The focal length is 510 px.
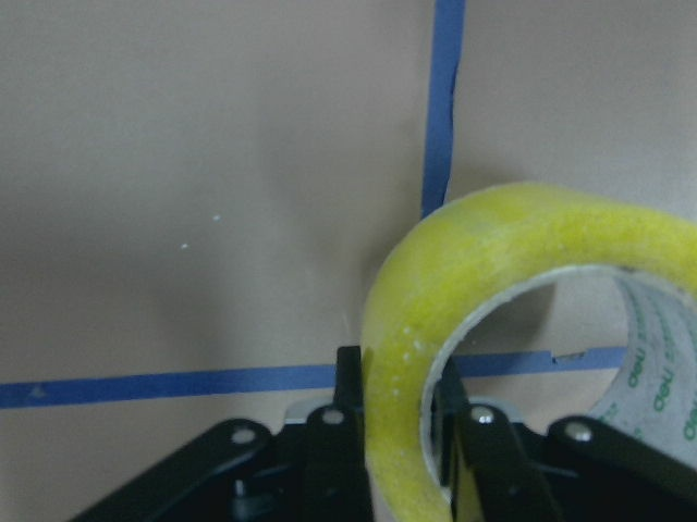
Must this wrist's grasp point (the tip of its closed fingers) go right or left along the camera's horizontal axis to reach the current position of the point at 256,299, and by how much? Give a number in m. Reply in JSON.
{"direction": "left", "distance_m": 0.047}

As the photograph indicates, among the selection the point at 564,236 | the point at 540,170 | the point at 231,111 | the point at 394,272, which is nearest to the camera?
the point at 564,236

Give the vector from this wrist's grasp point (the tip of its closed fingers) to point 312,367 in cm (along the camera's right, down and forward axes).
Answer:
(-2.8, 0.2, 3.2)

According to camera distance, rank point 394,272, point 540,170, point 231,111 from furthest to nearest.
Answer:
point 540,170 → point 231,111 → point 394,272

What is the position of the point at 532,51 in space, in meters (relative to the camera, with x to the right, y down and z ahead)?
(0.058, -0.070, 0.170)

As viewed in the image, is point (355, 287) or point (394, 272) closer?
point (394, 272)

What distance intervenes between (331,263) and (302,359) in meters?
0.039

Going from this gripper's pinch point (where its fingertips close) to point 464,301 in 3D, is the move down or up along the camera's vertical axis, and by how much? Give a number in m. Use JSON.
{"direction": "up", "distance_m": 0.029}

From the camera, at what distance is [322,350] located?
191 mm

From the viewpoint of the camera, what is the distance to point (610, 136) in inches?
7.24

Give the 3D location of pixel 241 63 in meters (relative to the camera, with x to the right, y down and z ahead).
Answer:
(-0.036, -0.060, 0.157)

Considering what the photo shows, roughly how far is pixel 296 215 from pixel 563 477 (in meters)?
0.112

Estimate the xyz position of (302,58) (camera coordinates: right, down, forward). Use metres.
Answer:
(-0.017, -0.063, 0.159)

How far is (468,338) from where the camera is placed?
19.9 centimetres

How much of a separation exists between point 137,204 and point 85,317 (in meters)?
0.044

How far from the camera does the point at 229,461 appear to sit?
10.0 cm

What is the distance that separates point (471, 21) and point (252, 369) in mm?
142

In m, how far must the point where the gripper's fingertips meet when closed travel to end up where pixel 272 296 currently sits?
0.053

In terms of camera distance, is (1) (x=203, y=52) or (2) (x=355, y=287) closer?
(1) (x=203, y=52)

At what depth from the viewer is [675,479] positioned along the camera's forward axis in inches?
3.62

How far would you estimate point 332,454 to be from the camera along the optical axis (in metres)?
0.097

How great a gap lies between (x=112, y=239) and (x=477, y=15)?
0.456 feet

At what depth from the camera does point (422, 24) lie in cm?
16.2

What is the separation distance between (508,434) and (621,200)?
126 mm

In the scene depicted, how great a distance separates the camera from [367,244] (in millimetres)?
181

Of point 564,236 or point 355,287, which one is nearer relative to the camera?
point 564,236

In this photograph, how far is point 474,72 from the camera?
0.555 feet
